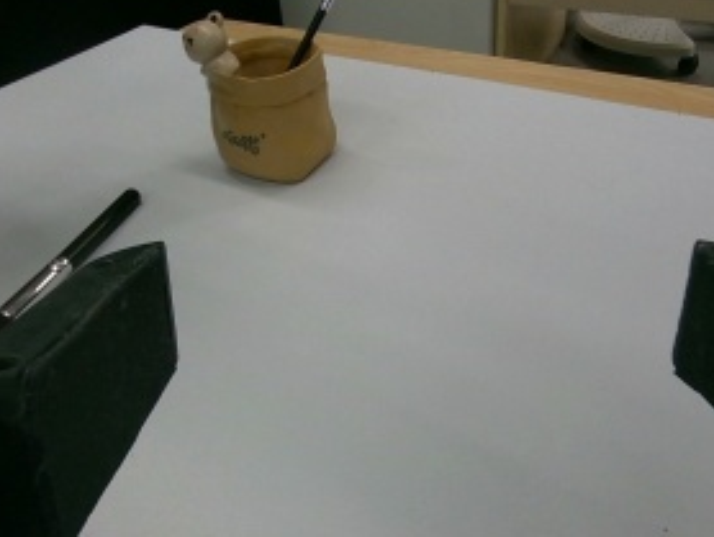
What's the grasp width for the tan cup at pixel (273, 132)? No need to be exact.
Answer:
78 millimeters.
